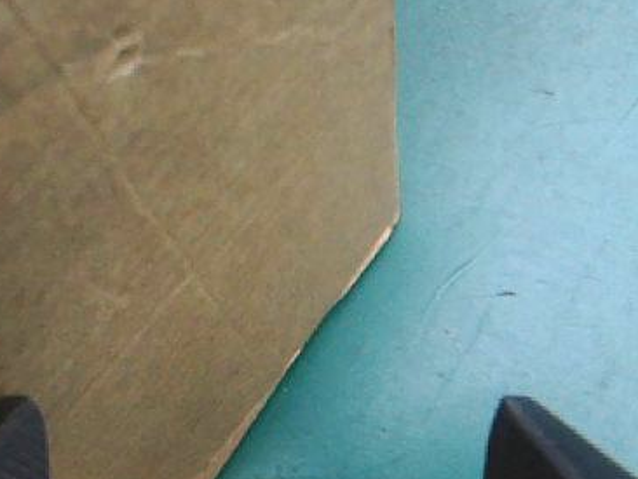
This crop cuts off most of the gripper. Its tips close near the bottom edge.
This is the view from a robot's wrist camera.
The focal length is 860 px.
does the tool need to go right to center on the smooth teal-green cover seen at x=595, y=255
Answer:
Yes.
